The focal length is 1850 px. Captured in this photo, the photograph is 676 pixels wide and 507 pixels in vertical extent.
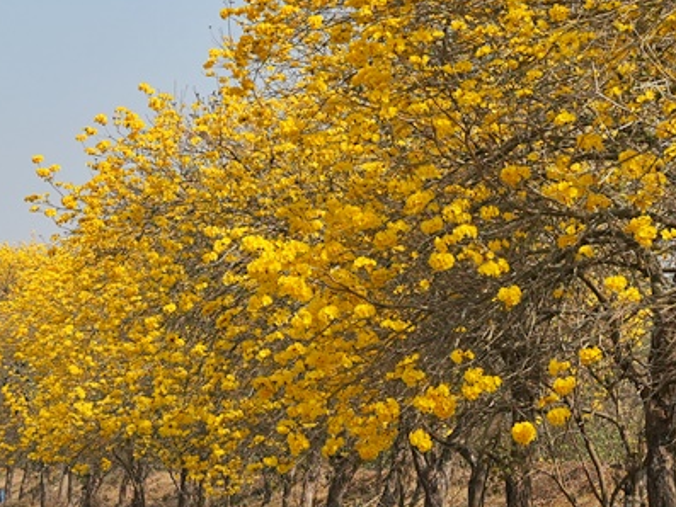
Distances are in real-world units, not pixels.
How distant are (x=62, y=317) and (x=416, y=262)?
28.5m

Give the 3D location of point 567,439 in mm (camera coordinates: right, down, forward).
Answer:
(3057, 2471, 24799)

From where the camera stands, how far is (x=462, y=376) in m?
14.1

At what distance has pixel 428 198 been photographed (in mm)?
13325

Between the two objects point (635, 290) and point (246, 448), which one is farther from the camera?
point (246, 448)

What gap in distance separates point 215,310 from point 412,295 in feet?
25.7

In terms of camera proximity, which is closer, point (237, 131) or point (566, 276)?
point (566, 276)

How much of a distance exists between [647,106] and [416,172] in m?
1.86

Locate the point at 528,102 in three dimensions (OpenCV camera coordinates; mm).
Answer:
(1418, -1120, 13706)

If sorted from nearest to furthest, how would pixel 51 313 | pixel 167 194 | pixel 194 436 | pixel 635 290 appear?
pixel 635 290 < pixel 167 194 < pixel 194 436 < pixel 51 313

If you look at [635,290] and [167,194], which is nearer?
[635,290]

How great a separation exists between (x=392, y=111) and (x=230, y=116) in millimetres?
12487

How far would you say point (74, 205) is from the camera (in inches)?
1142

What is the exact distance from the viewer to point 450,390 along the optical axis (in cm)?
1361

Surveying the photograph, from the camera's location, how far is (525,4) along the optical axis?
13.5 m

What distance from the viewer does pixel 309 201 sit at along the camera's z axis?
2102 centimetres

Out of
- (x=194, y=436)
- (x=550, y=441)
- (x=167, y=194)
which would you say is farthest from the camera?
(x=194, y=436)

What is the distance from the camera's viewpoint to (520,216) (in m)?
13.8

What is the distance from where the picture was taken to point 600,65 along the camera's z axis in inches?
505

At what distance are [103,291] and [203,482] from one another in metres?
14.6

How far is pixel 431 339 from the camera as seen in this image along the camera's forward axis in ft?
45.8

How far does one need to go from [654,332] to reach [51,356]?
29105mm

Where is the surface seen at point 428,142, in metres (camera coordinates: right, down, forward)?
(0.71, -0.88, 14.57)
